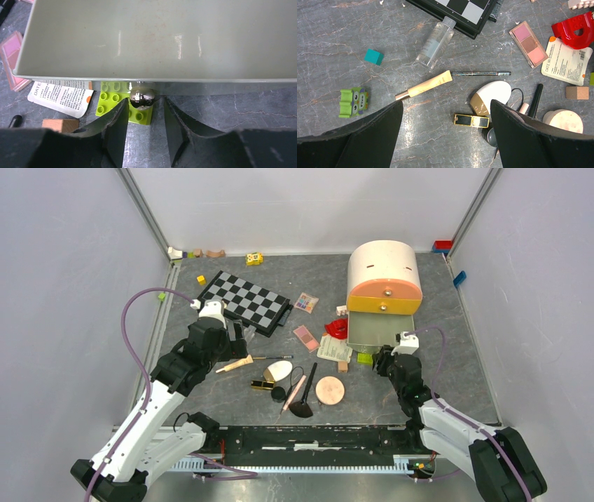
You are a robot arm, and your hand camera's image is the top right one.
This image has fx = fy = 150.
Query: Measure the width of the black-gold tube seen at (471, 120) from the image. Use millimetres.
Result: 24 mm
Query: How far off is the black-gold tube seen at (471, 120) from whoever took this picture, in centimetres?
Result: 32.1 cm
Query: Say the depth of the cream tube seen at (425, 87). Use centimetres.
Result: 31.8 cm
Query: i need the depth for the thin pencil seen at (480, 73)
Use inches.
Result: 13.4 in
